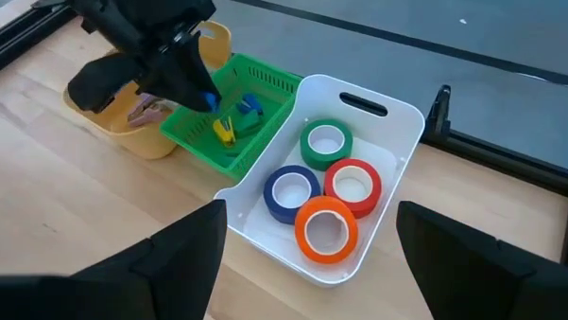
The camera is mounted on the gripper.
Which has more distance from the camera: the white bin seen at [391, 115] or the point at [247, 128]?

When the point at [247, 128] and the white bin seen at [391, 115] are compared by camera distance, the farther is the point at [247, 128].

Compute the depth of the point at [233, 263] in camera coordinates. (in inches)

The camera sees the point at [233, 263] at a depth of 12.8 inches.

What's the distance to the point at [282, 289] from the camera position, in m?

Seen from the camera, the point at [282, 289] lies at a depth of 0.307 metres.

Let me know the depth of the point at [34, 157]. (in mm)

From the viewpoint of this photo, the point at [34, 157] is 434 millimetres away.

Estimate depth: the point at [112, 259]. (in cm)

The point at [112, 259] is at a depth of 6.4 centimetres.

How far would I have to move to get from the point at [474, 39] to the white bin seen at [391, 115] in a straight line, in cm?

Straight-line distance, the point at [474, 39] to the white bin seen at [391, 115]: 170.1 centimetres.

